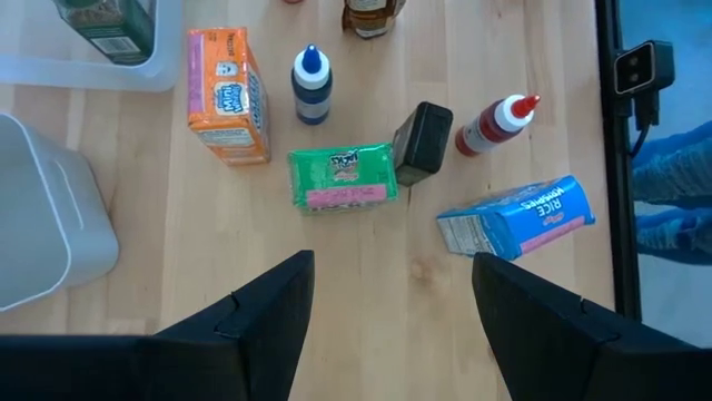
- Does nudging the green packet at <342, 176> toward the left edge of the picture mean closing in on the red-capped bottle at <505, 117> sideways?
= no
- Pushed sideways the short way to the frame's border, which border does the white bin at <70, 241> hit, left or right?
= left
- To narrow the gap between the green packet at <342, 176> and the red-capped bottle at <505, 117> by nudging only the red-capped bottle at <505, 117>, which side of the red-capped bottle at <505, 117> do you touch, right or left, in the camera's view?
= right
